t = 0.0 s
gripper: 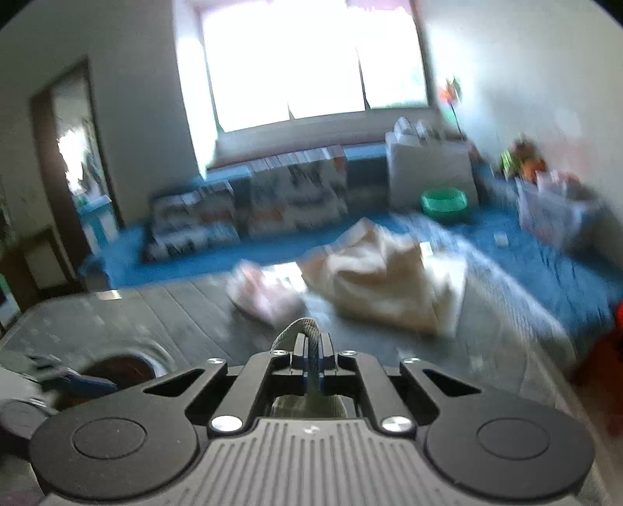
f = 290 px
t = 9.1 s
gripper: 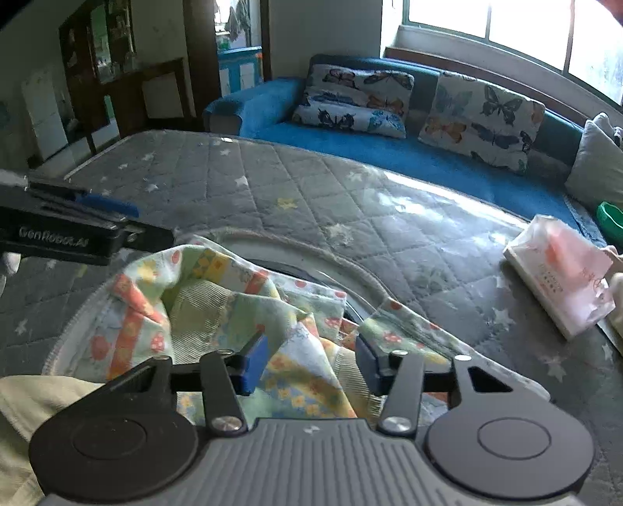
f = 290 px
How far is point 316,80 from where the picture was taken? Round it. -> around 1.4 metres
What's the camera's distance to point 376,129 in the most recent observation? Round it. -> around 1.3 metres
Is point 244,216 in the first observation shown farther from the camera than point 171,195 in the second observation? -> yep
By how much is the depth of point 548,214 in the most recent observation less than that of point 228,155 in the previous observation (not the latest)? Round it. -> 1.4 metres
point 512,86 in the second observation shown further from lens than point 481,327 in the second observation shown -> yep
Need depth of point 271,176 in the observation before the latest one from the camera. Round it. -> around 1.7 metres
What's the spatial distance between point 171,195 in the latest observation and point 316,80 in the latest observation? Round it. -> around 1.5 metres
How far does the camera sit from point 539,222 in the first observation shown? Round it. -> around 1.1 metres
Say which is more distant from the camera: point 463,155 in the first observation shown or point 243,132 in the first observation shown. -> point 243,132 in the first observation shown
